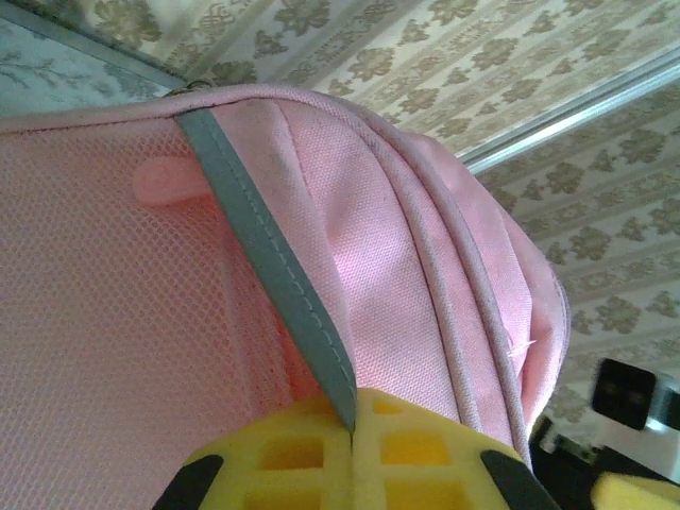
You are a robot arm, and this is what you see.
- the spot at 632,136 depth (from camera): 76.1 centimetres
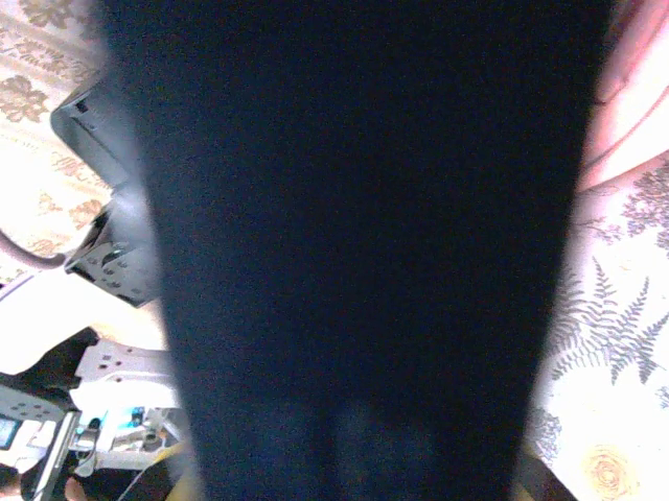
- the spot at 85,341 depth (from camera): 42.1 centimetres
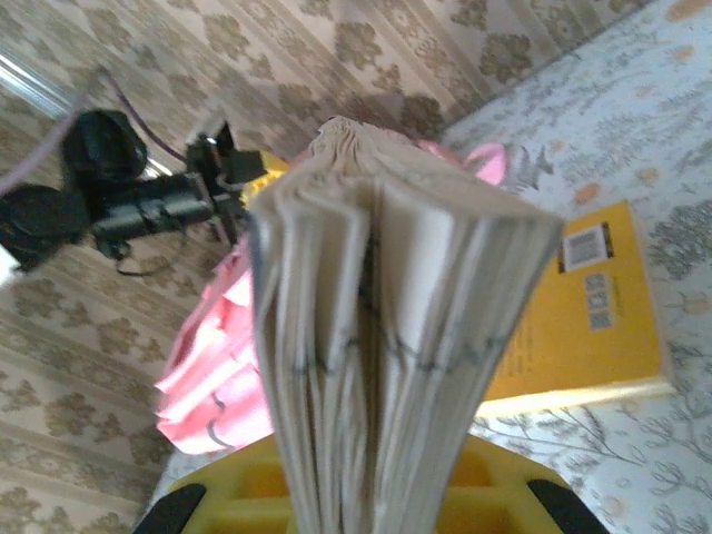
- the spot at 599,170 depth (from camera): 36.2 centimetres
